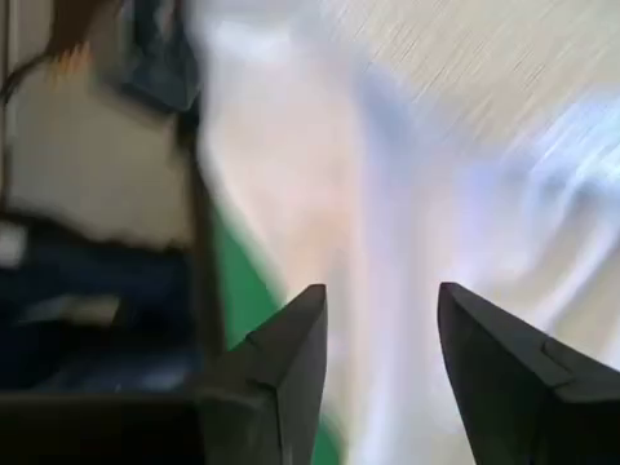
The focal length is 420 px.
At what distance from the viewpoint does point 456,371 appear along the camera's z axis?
0.089m

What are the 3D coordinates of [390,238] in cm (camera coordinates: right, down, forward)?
(3.5, 0.3, 17.8)

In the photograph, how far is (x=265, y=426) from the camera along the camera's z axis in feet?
0.158

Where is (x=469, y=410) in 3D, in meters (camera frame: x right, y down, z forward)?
(0.033, 0.037, 0.083)

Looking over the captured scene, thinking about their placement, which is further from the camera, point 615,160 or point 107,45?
point 107,45

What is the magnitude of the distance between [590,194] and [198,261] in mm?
184

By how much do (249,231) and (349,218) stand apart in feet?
0.178

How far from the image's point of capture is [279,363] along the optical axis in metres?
0.064

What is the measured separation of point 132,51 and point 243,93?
0.185 ft

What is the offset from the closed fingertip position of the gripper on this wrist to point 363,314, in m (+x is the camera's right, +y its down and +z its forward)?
(0.002, 0.016, 0.069)

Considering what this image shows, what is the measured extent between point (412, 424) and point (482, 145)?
0.115 metres

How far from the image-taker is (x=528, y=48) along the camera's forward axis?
0.165 m

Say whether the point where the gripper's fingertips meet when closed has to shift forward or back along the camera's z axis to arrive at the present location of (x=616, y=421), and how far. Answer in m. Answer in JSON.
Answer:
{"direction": "back", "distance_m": 0.064}

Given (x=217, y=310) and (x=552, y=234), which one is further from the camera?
(x=217, y=310)

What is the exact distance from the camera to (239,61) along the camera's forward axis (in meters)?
0.241

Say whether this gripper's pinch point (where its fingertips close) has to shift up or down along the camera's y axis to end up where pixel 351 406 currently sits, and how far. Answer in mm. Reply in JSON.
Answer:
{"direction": "down", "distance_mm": 53}

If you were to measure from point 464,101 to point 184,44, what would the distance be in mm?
148

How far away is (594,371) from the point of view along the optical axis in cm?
5.9

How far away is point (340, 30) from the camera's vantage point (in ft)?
0.697

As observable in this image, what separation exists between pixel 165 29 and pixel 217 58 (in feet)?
0.118

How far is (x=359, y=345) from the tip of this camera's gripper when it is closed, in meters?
0.073

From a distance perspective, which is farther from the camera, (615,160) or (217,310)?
(217,310)

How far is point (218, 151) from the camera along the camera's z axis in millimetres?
234

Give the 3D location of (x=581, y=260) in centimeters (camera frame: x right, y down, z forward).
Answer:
(9.8, 1.0, 14.2)

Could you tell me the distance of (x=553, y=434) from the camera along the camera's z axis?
0.055 m
